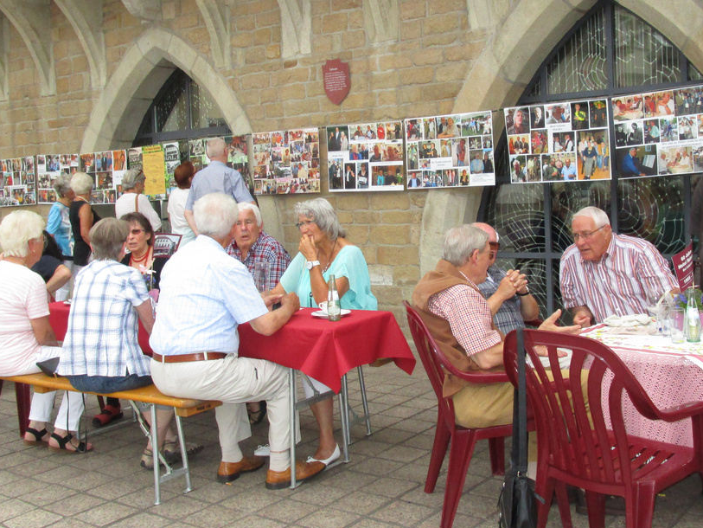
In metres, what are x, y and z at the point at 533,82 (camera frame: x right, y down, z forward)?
(1.53, -1.52, 7.06)

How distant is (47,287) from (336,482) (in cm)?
287

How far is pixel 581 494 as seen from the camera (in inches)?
151

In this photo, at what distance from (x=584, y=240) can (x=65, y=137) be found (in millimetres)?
7905

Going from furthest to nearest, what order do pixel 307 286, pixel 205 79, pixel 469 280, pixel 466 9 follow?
1. pixel 205 79
2. pixel 466 9
3. pixel 307 286
4. pixel 469 280

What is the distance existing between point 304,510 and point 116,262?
161cm

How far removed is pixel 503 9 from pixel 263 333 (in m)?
3.85

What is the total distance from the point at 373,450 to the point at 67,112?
722cm

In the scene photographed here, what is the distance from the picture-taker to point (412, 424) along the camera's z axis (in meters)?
5.33

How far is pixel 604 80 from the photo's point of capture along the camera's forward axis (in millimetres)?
6673

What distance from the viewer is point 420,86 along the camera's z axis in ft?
23.5

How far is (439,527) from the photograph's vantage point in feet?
12.0

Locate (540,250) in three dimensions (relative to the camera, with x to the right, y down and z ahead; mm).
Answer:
(1603, -117, 7216)

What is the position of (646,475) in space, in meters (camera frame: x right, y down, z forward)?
(1.00, 0.71, 2.91)

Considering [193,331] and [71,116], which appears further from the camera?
[71,116]

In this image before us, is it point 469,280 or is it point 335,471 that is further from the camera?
point 335,471

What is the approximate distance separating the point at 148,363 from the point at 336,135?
3.67 metres

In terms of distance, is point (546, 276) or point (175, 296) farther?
point (546, 276)

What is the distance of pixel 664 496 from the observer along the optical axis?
3.86 metres

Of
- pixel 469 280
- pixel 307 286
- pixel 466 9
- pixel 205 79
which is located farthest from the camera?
pixel 205 79

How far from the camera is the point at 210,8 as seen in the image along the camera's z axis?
27.7 ft

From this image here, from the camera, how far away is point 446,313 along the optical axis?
3644mm

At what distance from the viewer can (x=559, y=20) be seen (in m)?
6.57
